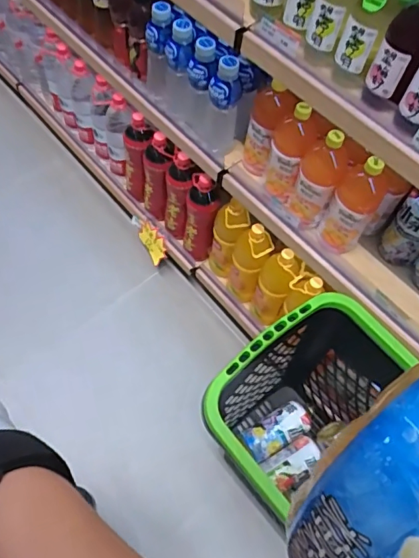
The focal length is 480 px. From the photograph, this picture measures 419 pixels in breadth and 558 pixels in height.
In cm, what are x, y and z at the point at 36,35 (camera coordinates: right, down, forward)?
(-64.8, -91.0, 178.2)

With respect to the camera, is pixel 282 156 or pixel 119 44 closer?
pixel 282 156

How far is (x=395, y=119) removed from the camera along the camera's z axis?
2.328 feet

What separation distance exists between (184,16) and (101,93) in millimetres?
509

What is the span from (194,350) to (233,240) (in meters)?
0.455

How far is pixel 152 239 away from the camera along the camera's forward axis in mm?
1553

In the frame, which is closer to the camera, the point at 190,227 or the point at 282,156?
the point at 282,156

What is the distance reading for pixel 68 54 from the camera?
1.489 meters

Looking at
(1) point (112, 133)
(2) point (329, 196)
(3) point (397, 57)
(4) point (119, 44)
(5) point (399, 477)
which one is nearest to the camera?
(5) point (399, 477)

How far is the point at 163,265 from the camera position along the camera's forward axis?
5.091 feet

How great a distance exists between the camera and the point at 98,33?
50.92 inches

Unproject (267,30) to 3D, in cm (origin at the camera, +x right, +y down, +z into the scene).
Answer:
(9.2, -39.5, 76.1)

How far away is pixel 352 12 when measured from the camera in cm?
65.5

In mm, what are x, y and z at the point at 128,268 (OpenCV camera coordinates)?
(-275, -35, 1637)

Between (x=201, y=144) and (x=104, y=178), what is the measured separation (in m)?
0.633

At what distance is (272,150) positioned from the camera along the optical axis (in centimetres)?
96.5

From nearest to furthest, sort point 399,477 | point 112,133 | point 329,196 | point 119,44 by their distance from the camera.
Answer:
point 399,477
point 329,196
point 119,44
point 112,133

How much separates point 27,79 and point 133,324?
1.116 metres

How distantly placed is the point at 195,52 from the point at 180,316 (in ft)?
2.742

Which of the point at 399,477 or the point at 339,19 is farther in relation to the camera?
the point at 339,19

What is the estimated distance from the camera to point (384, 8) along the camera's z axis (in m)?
0.628

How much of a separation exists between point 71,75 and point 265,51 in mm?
904

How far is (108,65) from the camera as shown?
51.72 inches
